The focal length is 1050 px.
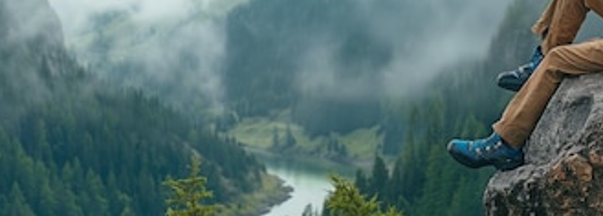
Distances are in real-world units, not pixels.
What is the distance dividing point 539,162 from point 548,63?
119cm

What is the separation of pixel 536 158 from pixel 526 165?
141 millimetres

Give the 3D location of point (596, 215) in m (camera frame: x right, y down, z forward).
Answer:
(3.08, 1.12, 10.87)

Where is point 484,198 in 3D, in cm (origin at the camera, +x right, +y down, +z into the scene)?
(211, 105, 1209)

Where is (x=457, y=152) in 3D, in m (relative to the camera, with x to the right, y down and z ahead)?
(1.89, 0.55, 12.72)

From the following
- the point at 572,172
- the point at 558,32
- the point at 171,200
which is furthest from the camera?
the point at 171,200

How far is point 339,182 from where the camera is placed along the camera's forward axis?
3710 centimetres

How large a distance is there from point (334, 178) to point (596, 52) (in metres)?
25.5

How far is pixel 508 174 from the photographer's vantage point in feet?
39.5

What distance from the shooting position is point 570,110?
1149 cm

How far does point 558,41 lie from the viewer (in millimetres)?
12889

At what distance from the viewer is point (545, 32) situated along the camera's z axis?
13.2 meters

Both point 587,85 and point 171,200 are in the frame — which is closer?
point 587,85

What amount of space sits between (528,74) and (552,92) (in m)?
1.78

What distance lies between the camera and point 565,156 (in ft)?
35.9

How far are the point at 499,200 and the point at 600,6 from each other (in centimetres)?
285

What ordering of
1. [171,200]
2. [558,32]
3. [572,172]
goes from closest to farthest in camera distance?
[572,172], [558,32], [171,200]

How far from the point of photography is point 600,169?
10782mm

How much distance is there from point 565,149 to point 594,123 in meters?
0.44

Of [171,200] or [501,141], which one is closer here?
[501,141]

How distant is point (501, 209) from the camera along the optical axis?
11.7m

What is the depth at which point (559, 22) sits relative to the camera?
12.8 metres
